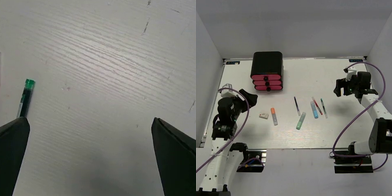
left/right shift for the green pen seen at (24,97) ... 8.2 cm left
the green pen seen at (24,97) depth along approach from the gripper tips ... 8.8 cm
